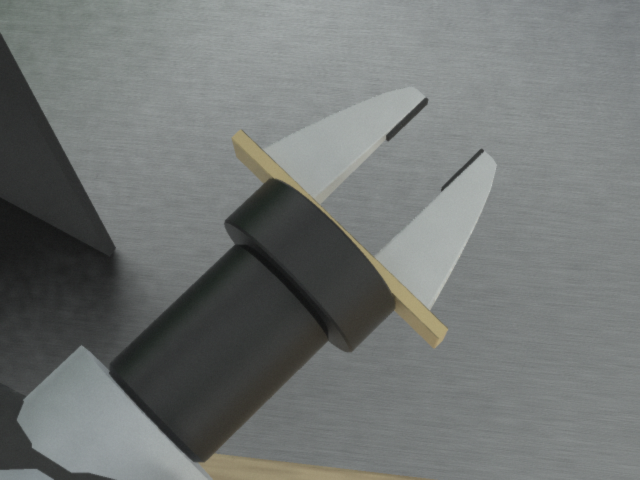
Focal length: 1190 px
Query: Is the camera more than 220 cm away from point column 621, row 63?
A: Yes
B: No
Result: B
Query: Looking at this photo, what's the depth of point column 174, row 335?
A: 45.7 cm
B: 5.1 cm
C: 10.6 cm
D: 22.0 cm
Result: A
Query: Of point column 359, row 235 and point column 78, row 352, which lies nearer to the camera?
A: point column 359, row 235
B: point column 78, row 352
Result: B
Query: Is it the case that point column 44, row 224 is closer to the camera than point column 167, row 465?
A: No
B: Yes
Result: A
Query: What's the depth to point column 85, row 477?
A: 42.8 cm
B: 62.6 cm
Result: A
